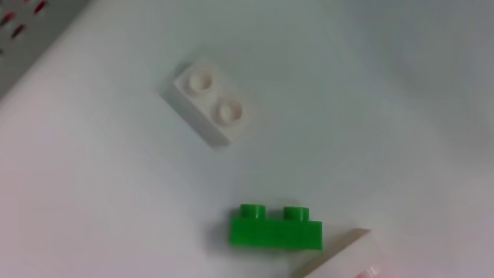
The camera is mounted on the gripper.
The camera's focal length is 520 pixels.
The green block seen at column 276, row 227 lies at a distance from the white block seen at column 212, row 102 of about 5.0 cm.
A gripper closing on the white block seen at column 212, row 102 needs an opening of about 2.3 cm.
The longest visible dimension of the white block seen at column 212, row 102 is 3.3 cm.
